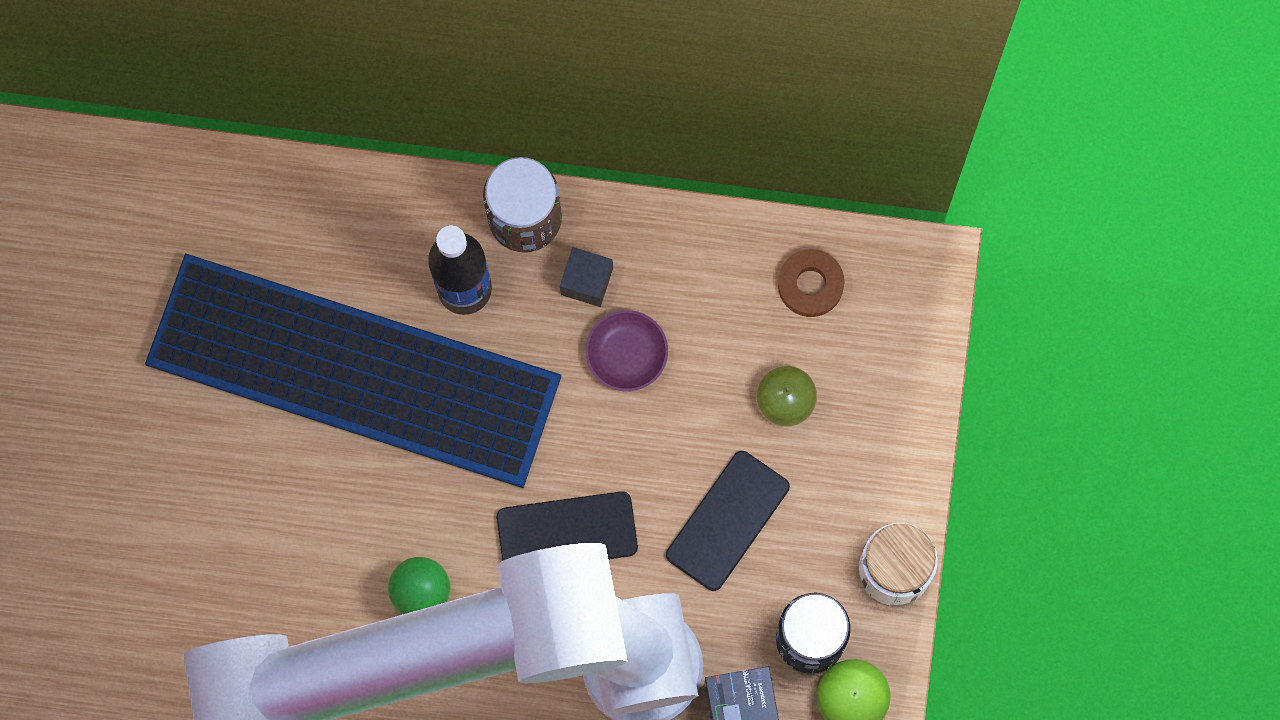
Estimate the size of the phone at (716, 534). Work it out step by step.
Physical span ≈ 14.6 cm
Edges: (688, 575), (766, 465)
Span in pixels = √((766 - 688)² + (575 - 465)²) = 135 px
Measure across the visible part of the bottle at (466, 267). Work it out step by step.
Physical span ≈ 5.7 cm
Edges: (433, 278), (485, 262)
Span in pixels = √((485 - 433)² + (278 - 262)²) = 54 px
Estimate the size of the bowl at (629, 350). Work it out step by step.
Physical span ≈ 8.8 cm
Edges: (586, 350), (667, 350)
Span in pixels = 667 - 586 = 81 px
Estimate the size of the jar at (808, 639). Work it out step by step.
Physical span ≈ 8.6 cm
Edges: (794, 668), (830, 597)
Span in pixels = √((830 - 794)² + (668 - 597)²) = 80 px
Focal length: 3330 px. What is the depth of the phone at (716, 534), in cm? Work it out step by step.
Depth = focal length · physical span / span in pixels = 3330 · 14.6 / 135 = 360.1 cm
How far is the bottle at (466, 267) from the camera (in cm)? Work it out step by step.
Depth = focal length · physical span / span in pixels = 3330 · 5.7 / 54 = 351.5 cm
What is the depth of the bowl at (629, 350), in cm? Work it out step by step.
Depth = focal length · physical span / span in pixels = 3330 · 8.8 / 81 = 361.8 cm
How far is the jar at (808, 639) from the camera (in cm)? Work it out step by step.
Depth = focal length · physical span / span in pixels = 3330 · 8.6 / 80 = 358.0 cm
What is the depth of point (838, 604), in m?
3.45
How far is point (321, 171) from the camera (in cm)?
367.1
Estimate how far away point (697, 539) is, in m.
3.58
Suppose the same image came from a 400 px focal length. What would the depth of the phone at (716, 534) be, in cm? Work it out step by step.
Depth = focal length · physical span / span in pixels = 400 · 14.6 / 135 = 43.3 cm
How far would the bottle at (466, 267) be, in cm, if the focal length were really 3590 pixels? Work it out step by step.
Depth = focal length · physical span / span in pixels = 3590 · 5.7 / 54 = 378.9 cm
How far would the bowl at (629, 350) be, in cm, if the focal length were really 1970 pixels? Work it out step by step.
Depth = focal length · physical span / span in pixels = 1970 · 8.8 / 81 = 214.0 cm
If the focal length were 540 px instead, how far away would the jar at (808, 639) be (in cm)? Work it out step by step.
Depth = focal length · physical span / span in pixels = 540 · 8.6 / 80 = 58.0 cm
